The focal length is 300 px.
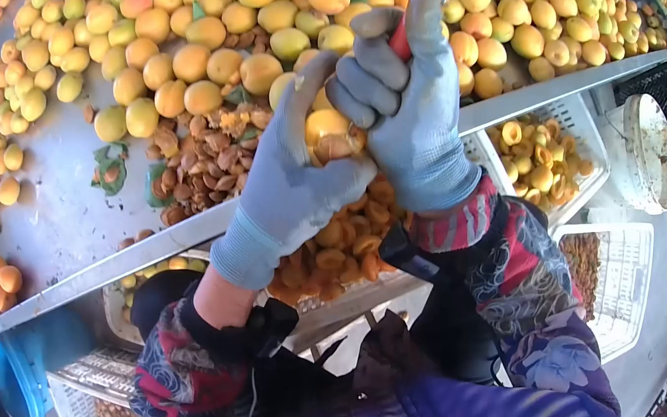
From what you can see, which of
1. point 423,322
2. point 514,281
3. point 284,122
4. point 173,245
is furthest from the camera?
point 423,322

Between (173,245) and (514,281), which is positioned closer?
(514,281)

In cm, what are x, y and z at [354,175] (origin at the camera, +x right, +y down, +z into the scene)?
(1.3, -2.0, 18.0)

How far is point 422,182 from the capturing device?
0.189 metres

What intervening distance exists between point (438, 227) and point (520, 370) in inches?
5.75

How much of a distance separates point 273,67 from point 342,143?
15.4cm

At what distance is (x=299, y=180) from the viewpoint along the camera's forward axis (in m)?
0.176

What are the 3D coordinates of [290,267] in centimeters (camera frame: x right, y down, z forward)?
(-7.7, 10.7, 53.6)

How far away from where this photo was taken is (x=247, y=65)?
280mm

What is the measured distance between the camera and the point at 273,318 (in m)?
0.253

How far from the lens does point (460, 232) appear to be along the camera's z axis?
0.615ft

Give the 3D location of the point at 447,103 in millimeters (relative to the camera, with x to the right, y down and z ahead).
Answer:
(69, -62, 162)

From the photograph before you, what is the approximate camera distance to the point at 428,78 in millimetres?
160

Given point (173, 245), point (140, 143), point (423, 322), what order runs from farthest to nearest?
point (423, 322) → point (140, 143) → point (173, 245)

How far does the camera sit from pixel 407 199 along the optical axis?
0.675 feet

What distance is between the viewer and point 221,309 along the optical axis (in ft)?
0.659

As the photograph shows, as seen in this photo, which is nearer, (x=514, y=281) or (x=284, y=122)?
(x=284, y=122)

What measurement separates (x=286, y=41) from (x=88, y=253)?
36.9 centimetres

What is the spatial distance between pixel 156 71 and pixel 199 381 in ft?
1.073

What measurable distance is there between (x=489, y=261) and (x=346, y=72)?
16.9cm

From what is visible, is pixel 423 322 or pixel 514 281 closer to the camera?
pixel 514 281

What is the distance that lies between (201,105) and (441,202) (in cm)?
25.2

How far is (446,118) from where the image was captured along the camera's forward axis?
0.165 meters
